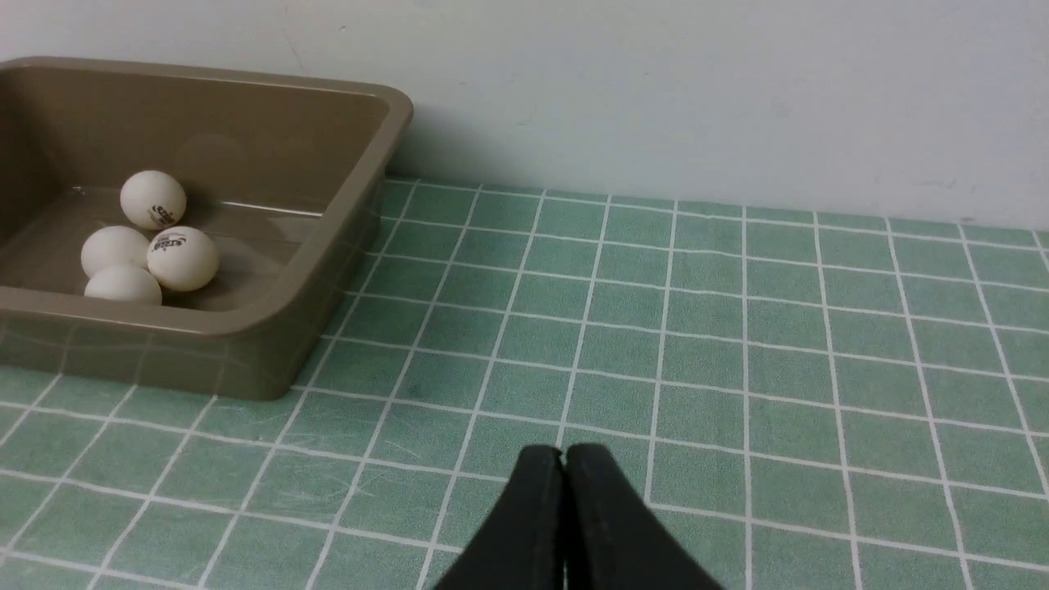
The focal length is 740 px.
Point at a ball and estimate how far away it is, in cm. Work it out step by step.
Pixel: (151, 193)
Edges: (153, 170), (153, 229)
Span in the image = 229 - 170 = 59 px
Physical span ≈ 3.9 cm
Depth = focal length × physical span / span in the image = 740 × 3.9 / 59 = 48.9 cm
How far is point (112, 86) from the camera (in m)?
0.49
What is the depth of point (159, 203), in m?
0.49
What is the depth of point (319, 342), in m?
0.44
